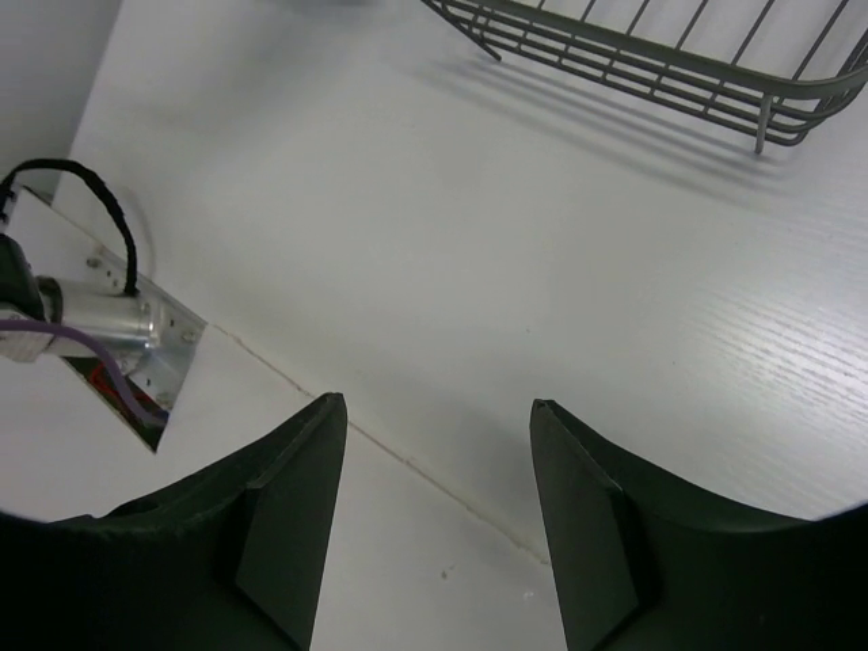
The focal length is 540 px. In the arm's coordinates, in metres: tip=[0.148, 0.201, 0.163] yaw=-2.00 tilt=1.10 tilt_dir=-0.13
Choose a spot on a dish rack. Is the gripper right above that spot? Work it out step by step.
Dish rack: pixel (549, 41)
Spot straight below the gripper: (590, 412)
Error right in the picture ≈ -0.011 m
Error up in the picture ≈ 0.230 m
Picture right, in the arm's axes = (cos(yaw), sin(yaw)) = (cos(-2.00), sin(-2.00)) = (-0.416, -0.909)
Picture up, in the arm's axes = (-sin(yaw), cos(yaw)) = (0.909, -0.416)
Move = error right · picture right + error up · picture up = -0.011 · (-0.416, -0.909) + 0.230 · (0.909, -0.416) = (0.214, -0.086) m
Target = tip + move = (0.148, 0.201) + (0.214, -0.086) = (0.362, 0.115) m
Length of the move = √(0.214² + (-0.086)²) = 0.231 m
Lined up (within 0.02 m)? 0.231 ≥ 0.02, so no
